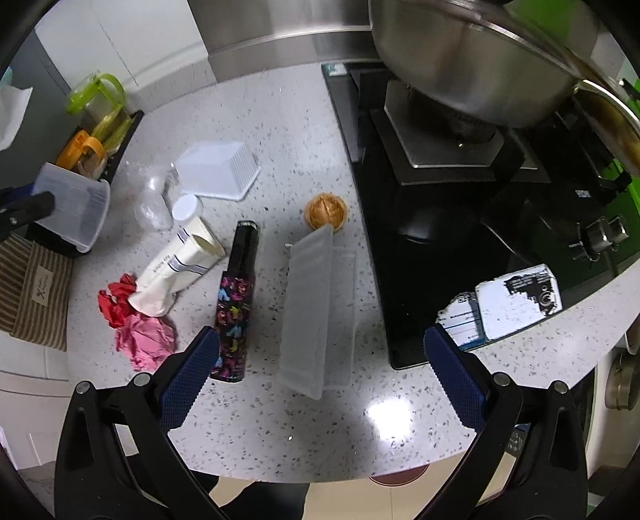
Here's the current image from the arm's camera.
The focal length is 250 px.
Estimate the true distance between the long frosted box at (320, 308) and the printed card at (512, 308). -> 0.165m
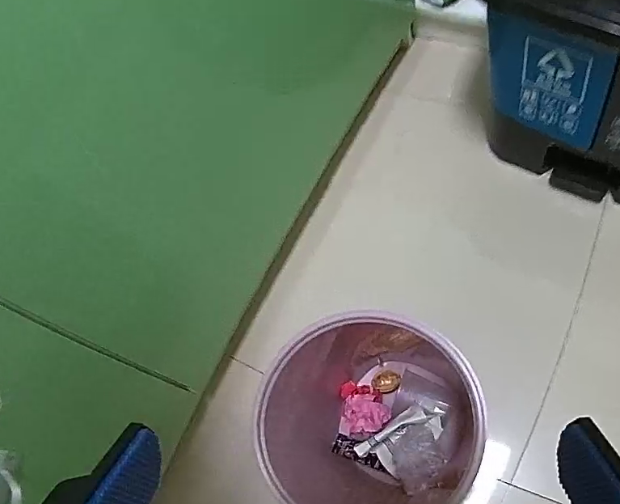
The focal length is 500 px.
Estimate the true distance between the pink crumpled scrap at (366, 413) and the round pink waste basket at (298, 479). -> 0.126m
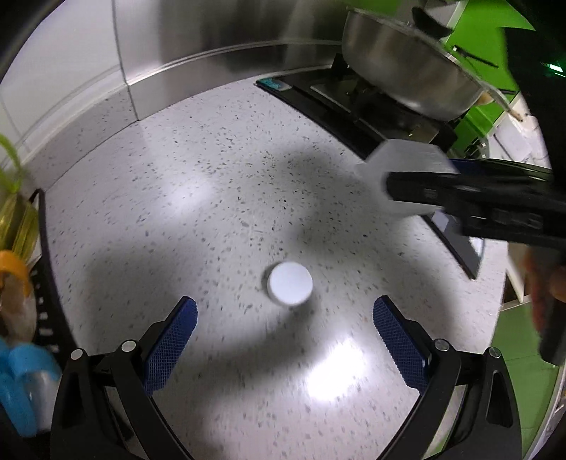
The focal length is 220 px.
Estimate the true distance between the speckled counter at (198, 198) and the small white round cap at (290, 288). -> 0.111m
